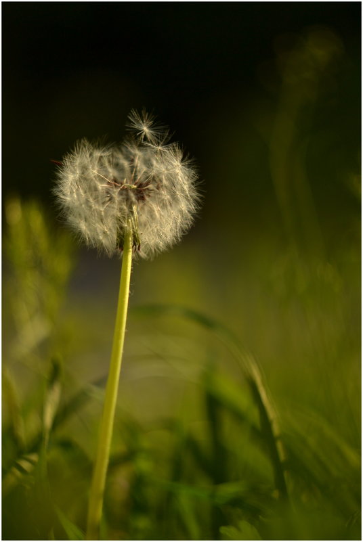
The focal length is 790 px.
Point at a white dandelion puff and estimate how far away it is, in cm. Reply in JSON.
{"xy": [129, 191], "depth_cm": 24.7}
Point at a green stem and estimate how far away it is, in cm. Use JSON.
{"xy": [110, 396], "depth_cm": 22.7}
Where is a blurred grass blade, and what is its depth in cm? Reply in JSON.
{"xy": [248, 375], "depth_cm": 26.7}
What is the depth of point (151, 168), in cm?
25.7
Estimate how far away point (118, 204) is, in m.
0.246
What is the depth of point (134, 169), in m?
0.257
